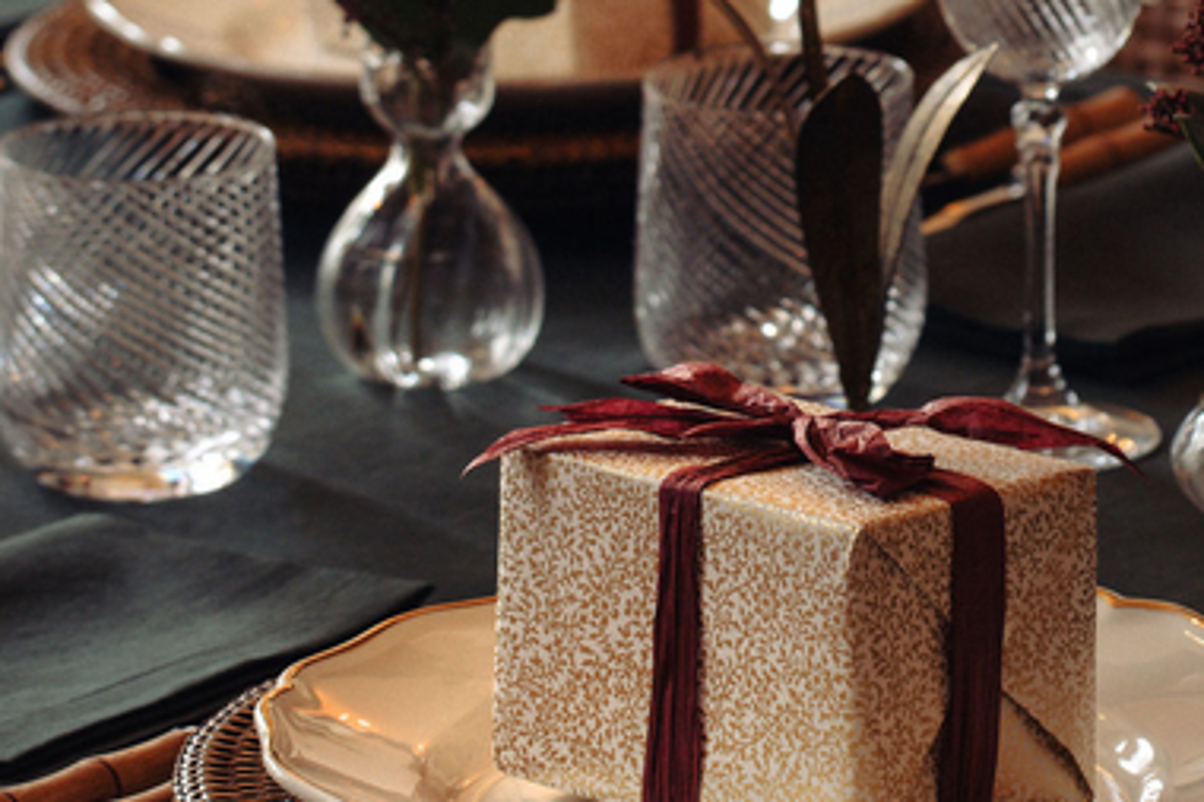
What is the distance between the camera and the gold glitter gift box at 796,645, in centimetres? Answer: 165.3 centimetres.
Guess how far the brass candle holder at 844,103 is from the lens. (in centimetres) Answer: 174.3 centimetres.
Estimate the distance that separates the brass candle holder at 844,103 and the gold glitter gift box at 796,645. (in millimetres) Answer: 159 millimetres.
